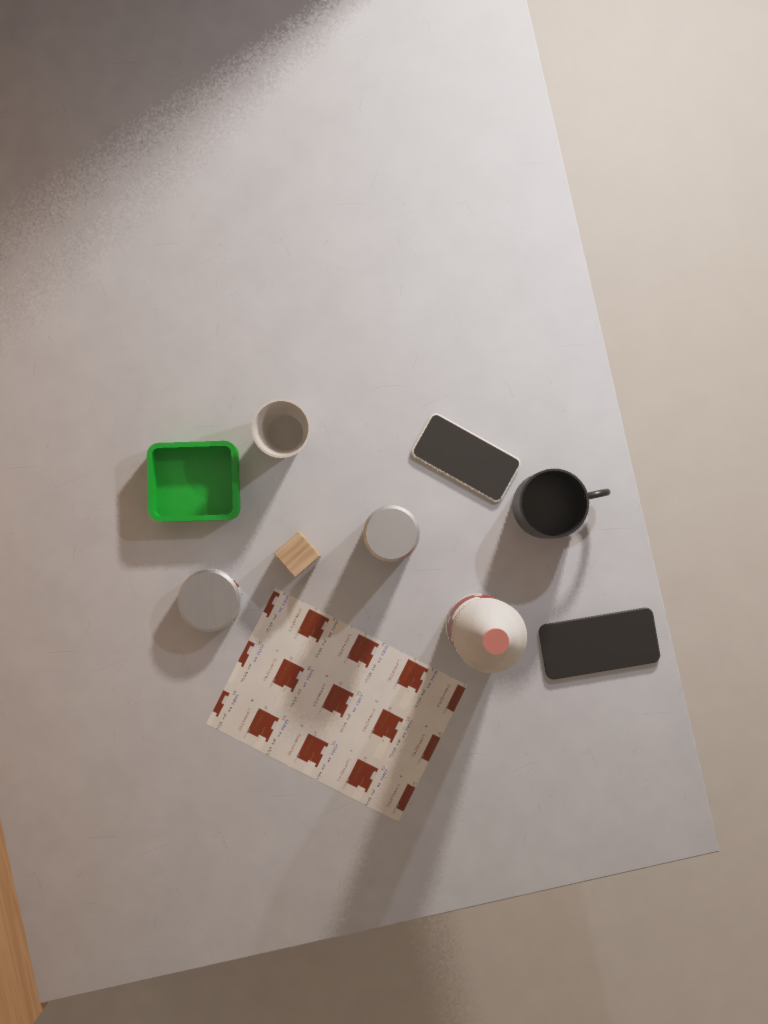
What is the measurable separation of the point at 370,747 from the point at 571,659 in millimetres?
302

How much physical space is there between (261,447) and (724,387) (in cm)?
108.5

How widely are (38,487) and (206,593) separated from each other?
281mm

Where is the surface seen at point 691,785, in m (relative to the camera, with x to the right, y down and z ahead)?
(0.424, 0.377, 1.866)

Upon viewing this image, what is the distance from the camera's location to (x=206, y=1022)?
98.04 inches

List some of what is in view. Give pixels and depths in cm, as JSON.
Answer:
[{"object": "bottle", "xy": [486, 632], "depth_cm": 156.2}]

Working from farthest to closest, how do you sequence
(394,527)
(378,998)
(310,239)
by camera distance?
(378,998)
(310,239)
(394,527)

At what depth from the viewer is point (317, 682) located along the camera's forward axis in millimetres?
1869

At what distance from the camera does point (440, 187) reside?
1885 mm

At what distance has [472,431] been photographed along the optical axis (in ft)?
6.160

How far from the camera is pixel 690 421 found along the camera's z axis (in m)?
2.517

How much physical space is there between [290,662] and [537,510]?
40.0 centimetres

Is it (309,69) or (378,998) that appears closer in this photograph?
(309,69)

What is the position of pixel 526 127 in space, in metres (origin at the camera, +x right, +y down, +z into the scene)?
(0.199, -0.536, 1.887)

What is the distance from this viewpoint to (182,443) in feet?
6.045

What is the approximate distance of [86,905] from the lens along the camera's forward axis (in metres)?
1.862

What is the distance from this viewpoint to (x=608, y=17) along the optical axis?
8.314ft

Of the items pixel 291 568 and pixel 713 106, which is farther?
pixel 713 106
